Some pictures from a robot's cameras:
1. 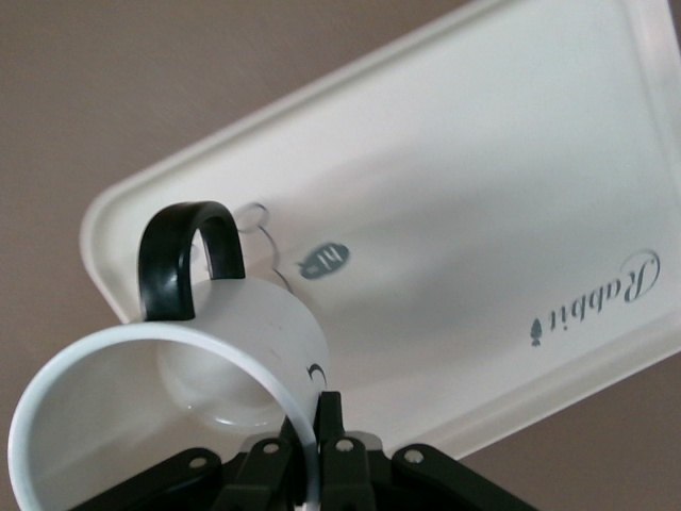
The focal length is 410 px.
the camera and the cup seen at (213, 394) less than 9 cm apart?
no

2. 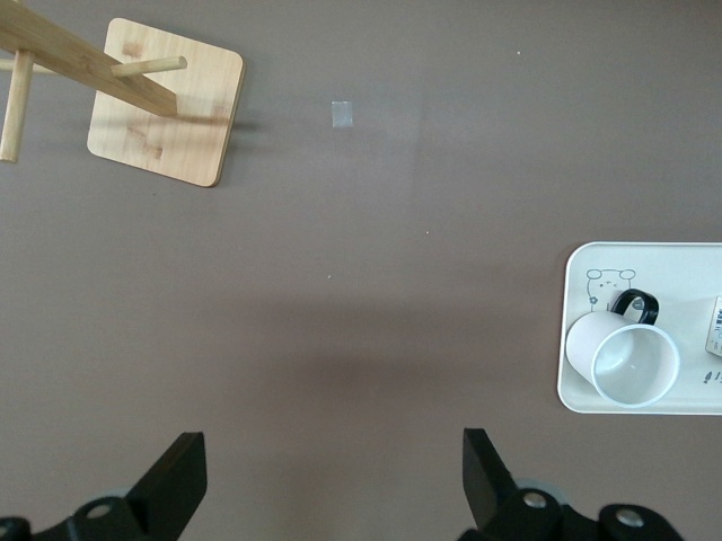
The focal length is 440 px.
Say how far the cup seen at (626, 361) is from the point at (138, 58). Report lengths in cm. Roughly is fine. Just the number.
69

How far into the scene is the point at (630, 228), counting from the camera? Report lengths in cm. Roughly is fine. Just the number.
53

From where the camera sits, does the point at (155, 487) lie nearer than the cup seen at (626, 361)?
yes

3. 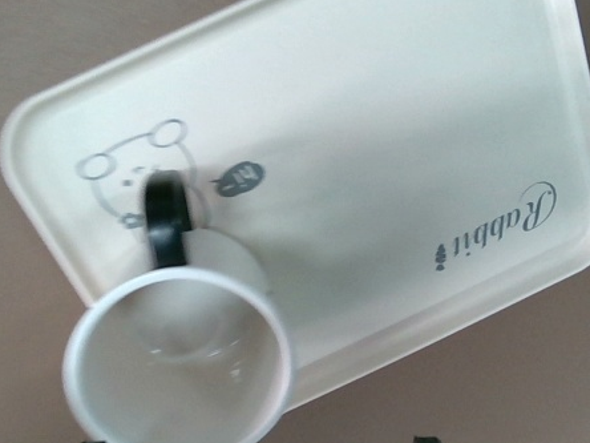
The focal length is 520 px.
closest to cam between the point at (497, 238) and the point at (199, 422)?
point at (199, 422)

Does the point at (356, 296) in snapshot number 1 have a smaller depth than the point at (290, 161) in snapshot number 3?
yes

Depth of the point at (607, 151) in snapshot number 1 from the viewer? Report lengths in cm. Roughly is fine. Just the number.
22

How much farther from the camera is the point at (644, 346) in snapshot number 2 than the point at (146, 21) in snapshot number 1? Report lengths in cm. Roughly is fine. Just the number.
31

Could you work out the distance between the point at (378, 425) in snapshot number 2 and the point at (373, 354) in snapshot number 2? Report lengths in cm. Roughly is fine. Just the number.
10

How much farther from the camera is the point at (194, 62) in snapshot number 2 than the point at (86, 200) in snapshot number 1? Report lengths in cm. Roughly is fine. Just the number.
30

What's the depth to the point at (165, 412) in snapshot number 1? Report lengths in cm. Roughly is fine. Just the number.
17

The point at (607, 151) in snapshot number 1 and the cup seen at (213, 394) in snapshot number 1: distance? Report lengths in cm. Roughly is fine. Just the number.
24

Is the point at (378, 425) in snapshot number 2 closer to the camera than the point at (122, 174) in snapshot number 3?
no

